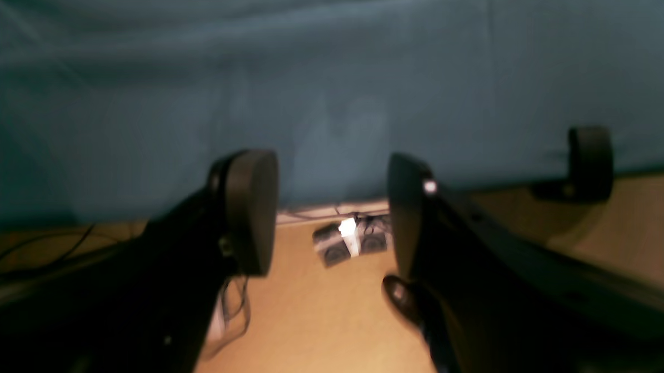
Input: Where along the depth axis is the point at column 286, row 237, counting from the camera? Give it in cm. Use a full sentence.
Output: The estimated depth of the point at column 286, row 237 from the camera is 28.1 cm.
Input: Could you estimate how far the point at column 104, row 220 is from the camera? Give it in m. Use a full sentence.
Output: The depth of the point at column 104, row 220 is 0.291 m.
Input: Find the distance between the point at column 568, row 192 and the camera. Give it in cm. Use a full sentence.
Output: The range from the camera to the point at column 568, row 192 is 25.7 cm.
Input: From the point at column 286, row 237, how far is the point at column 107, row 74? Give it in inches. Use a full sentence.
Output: distance from the point at column 286, row 237 to the point at column 107, row 74 is roughly 8.9 in
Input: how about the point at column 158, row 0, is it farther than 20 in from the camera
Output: No.
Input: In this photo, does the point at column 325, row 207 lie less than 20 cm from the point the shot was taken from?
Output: No.
